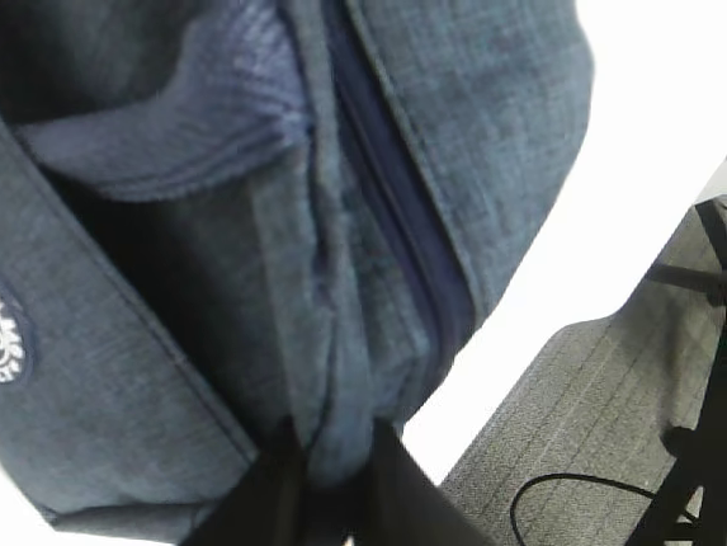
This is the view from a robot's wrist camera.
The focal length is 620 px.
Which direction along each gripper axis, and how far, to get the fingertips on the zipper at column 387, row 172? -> right by 0.4 in, then up by 2.1 in, then forward by 0.6 in
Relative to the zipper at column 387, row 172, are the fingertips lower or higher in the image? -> lower
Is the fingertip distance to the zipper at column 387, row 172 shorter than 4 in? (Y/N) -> Y
